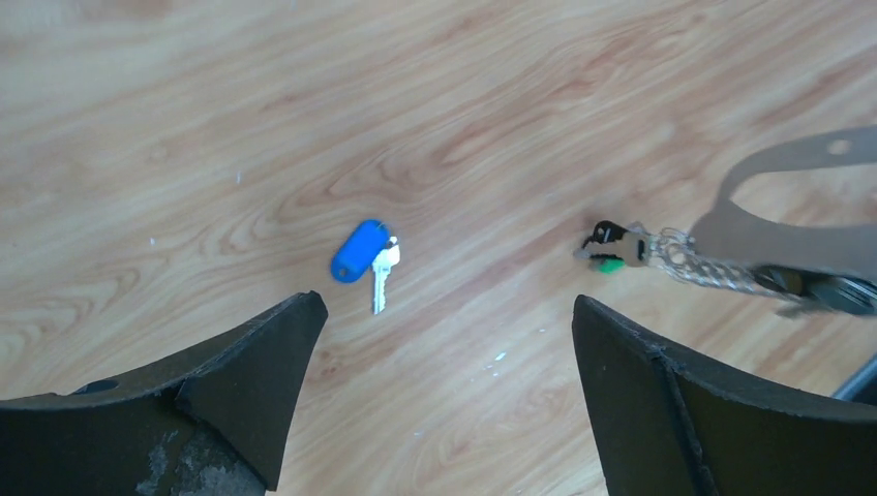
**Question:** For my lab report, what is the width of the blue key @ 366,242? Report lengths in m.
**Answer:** About 0.022 meters across.

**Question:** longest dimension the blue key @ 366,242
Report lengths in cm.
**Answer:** Approximately 4.9 centimeters.

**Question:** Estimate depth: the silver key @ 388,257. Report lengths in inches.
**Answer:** Roughly 12.2 inches.

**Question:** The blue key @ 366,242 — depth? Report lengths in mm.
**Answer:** It's roughly 302 millimeters from the lens.

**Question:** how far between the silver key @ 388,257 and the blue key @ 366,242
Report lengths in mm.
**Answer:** I get 19 millimeters.

